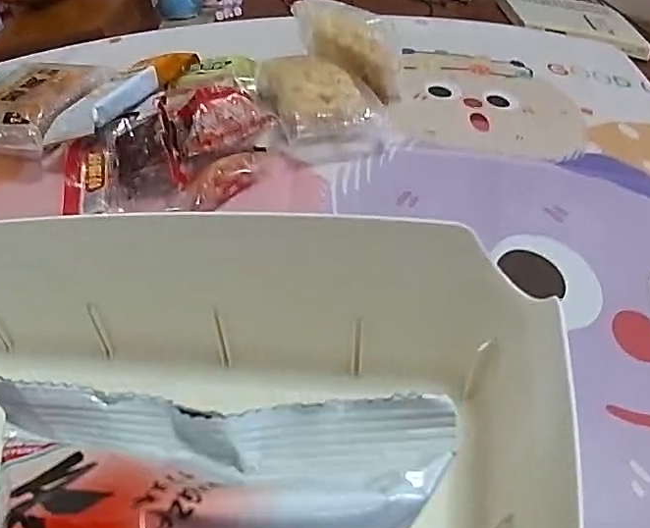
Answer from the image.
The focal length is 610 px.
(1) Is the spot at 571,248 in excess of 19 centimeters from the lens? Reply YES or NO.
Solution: YES.
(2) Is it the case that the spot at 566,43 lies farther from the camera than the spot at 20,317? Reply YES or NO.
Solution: YES.
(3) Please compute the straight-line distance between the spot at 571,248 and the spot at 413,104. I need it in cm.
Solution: 16.4 centimeters.
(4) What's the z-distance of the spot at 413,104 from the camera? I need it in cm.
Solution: 43.6 centimeters.
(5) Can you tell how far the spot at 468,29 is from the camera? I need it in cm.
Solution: 54.1 centimeters.
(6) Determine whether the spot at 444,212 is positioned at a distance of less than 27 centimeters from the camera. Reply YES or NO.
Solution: NO.
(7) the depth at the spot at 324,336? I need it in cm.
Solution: 25.0 centimeters.
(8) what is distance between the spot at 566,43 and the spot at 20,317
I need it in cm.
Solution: 53.9 centimeters.
